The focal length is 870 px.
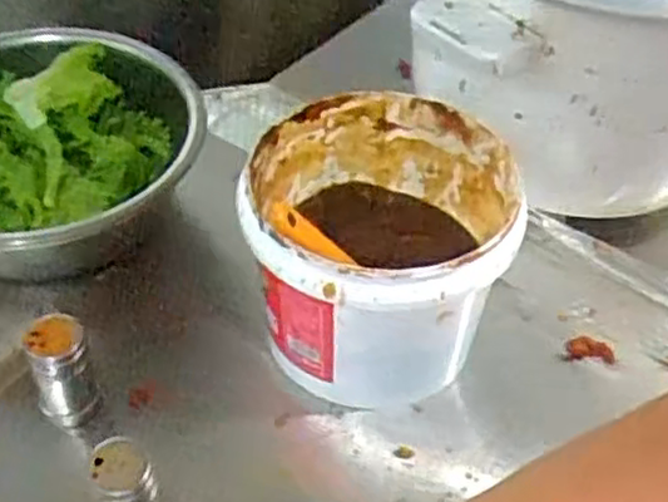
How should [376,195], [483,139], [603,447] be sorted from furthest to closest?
[376,195] → [483,139] → [603,447]

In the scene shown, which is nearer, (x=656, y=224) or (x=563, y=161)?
(x=563, y=161)

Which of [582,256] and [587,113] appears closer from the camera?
[587,113]

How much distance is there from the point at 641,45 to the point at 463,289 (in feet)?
0.74

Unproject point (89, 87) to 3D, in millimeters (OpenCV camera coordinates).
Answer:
(-215, -144, 761)

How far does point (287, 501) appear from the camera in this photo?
62.0 centimetres

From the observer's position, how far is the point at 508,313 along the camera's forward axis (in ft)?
2.31

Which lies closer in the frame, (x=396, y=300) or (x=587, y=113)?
(x=396, y=300)

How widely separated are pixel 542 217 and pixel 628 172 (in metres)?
0.09

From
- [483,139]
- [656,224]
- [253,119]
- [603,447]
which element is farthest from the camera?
[253,119]

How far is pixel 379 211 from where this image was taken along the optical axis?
680 millimetres

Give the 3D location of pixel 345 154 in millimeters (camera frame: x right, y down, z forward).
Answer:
(9, -75, 685)

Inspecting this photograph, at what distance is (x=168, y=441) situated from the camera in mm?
632

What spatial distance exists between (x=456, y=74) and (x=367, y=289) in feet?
0.87

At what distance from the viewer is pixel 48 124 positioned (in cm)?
70.2

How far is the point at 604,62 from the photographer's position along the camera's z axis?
62.4cm

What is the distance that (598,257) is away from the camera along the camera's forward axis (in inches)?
29.92

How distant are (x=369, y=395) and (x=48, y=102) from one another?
37.0 cm

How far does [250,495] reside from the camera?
0.63m

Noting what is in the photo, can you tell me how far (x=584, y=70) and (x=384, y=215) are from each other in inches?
7.11

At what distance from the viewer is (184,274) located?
2.354 ft

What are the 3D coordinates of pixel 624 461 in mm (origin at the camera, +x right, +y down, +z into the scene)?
(118, 85, 356)

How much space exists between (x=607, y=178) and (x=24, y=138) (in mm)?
484
